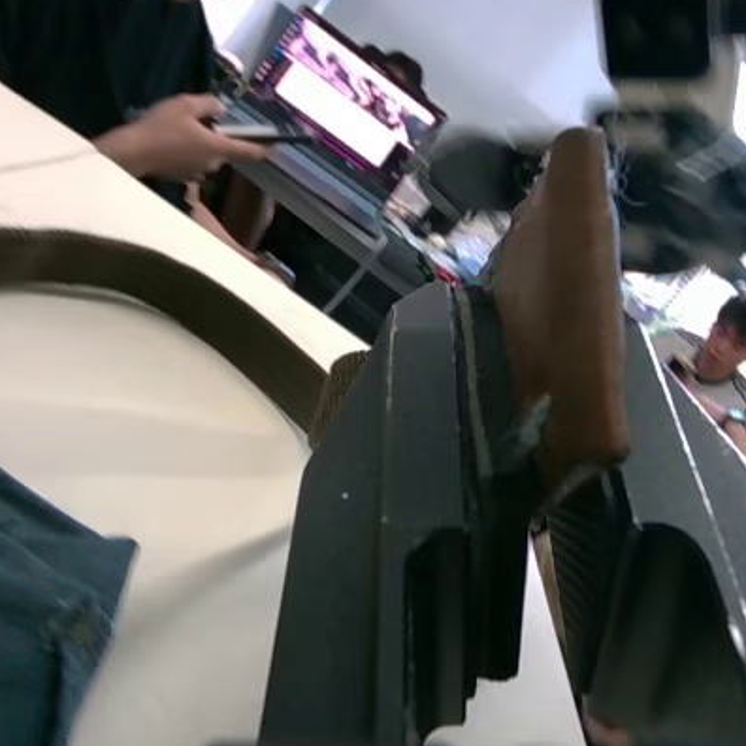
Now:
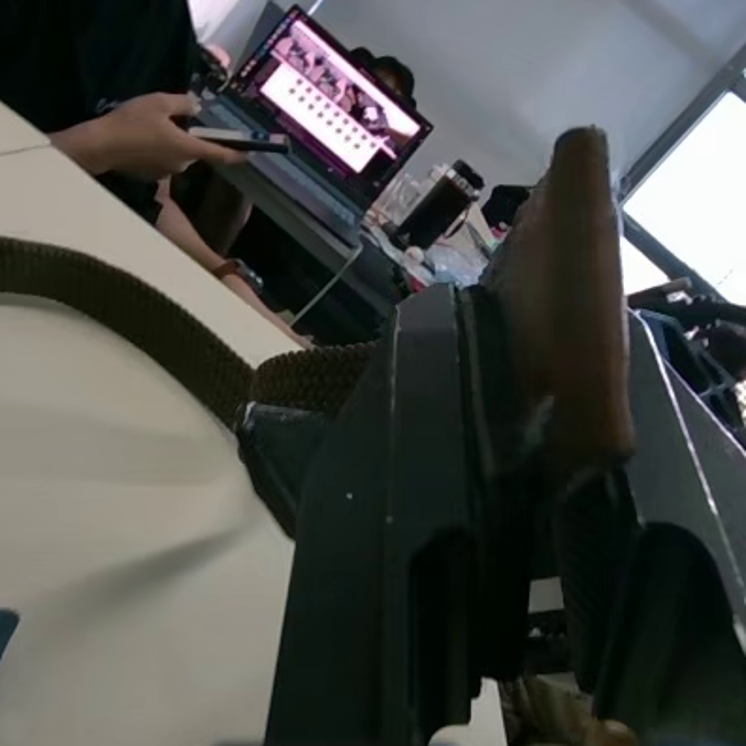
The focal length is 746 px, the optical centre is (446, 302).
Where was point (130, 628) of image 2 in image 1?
[228, 561]
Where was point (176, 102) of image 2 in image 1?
[201, 104]
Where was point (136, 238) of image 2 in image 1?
[184, 232]
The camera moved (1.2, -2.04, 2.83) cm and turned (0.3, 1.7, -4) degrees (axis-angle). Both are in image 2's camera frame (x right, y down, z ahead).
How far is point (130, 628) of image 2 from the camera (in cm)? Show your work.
In image 1: (228, 561)
Lens distortion: small
Corrected for the turn = (228, 561) rotated by (-0.3, -1.7, 4) degrees = (185, 551)
Parallax in y = 551 - 628 = -77 px
Pixels from centre = 551 - 302 = 249 px
Depth = (focal length · move down - pixels from centre · move ahead) / parallax = (746 · (-2.04) - 249 · 2.83) / (-77) = (-1521.84 - 704.67) / (-77) = -2226.51 / (-77) = 28.9 cm
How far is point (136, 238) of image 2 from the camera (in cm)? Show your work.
In image 1: (184, 232)
Lens distortion: small
Corrected for the turn = (184, 232) rotated by (-0.3, -1.7, 4) degrees = (165, 216)
Parallax in x = 165 - 136 = 29 px
Pixels from centre = 165 - 446 = -281 px
Depth = (focal length · move right - pixels from centre · move ahead) / parallax = (746 · 1.2 - (-281) · 2.83) / 29 = (895.2 - (-795.23)) / 29 = 1690.43 / 29 = 58.3 cm
